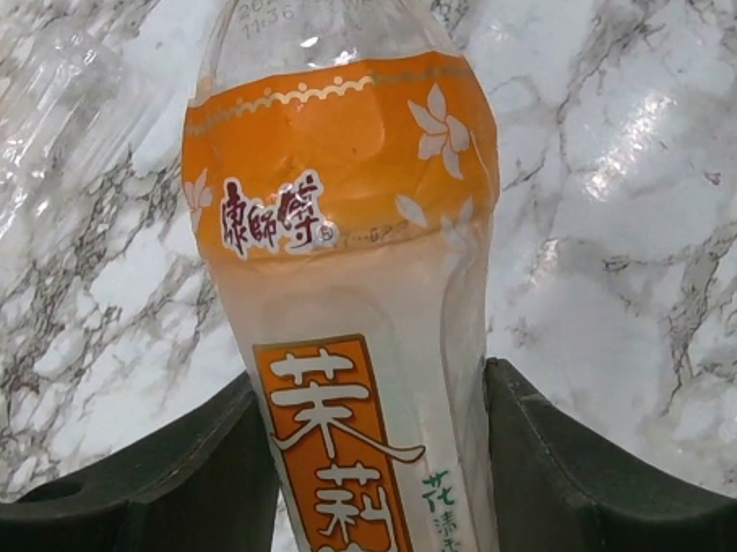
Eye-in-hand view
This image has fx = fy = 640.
Q: Taking the spot at pixel 12,521 as the reference, how far behind it is the spot at pixel 562,495 in depth? In cm, please. Format: JSON
A: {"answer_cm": 2}
Q: Tell me how far into the scene the spot at pixel 73,65 sits, measured from the camera. In cm, please. Format: JSON
A: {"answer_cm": 46}
Q: Please report the distance between the lens and the spot at pixel 26,512. In cm, please. Format: JSON
A: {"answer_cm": 6}
Q: Out of the spot at pixel 695,444 and the spot at pixel 296,101, which one is the farther away? Format: JSON
A: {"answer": "spot at pixel 695,444"}
Q: Distance, the spot at pixel 26,512 to the spot at pixel 296,101? In cm, please. Format: JSON
A: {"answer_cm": 7}
Q: How far are the spot at pixel 695,444 and the spot at pixel 562,495 from each other? In cm, please. Format: JSON
A: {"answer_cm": 28}
Q: is the spot at pixel 390,8 closer than 6 cm to the camera
Format: JSON
A: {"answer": false}
